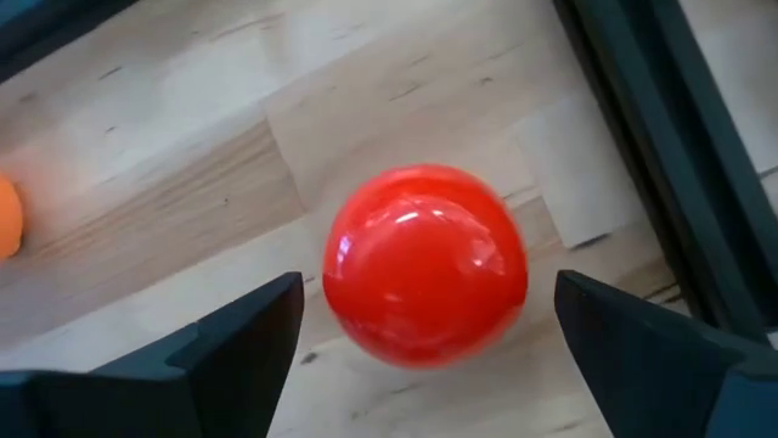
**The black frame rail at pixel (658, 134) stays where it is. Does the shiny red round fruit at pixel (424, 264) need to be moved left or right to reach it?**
Right

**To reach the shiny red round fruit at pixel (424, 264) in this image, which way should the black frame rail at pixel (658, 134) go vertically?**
Down

